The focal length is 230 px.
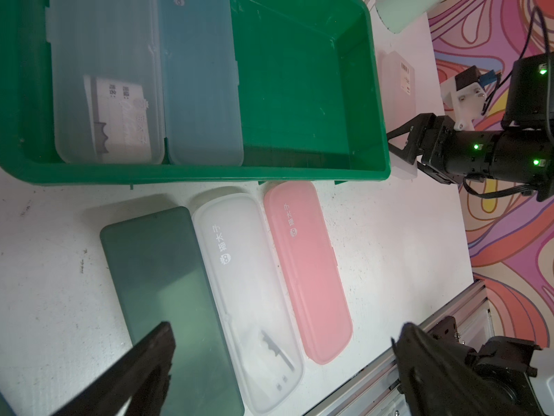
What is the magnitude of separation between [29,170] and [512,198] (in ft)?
2.608

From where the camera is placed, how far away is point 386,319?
14.85 inches

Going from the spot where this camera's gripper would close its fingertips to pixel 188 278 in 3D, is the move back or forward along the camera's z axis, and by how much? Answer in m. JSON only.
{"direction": "forward", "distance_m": 0.115}

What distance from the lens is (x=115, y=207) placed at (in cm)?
20.6

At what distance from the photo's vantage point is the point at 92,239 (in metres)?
0.197

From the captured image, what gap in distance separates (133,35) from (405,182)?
0.460 meters

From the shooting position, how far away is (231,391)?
218 millimetres

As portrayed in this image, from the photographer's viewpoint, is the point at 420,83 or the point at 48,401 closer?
the point at 48,401

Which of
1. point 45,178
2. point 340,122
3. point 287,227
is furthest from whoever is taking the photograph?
point 340,122

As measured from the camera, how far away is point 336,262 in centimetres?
31.1

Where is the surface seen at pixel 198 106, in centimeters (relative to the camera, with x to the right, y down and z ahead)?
(-7.9, -9.6, 23.6)

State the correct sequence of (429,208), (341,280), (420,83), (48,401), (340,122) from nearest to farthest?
(48,401) → (341,280) → (340,122) → (429,208) → (420,83)

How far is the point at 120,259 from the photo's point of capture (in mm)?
187

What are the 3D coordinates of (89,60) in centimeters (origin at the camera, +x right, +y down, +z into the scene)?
(-15.3, -11.3, 19.3)

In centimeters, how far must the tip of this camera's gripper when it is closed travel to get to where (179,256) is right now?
14.4

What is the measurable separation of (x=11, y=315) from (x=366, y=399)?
1.320 feet

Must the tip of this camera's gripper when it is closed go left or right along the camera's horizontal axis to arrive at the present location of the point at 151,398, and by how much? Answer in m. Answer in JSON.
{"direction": "left", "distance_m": 0.047}

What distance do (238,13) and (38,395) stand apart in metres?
0.386

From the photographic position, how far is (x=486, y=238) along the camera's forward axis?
0.577 m

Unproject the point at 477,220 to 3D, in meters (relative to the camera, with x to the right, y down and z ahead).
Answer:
(0.523, 0.031, 0.588)

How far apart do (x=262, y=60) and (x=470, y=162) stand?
297mm

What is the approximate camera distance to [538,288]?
505mm

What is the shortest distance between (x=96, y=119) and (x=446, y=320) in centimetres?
62.0

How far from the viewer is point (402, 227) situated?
427 millimetres

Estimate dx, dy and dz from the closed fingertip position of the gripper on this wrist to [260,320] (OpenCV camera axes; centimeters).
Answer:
(-2.0, 6.4, 15.5)

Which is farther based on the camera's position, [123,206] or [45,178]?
[123,206]

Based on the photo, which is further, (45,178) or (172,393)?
(172,393)
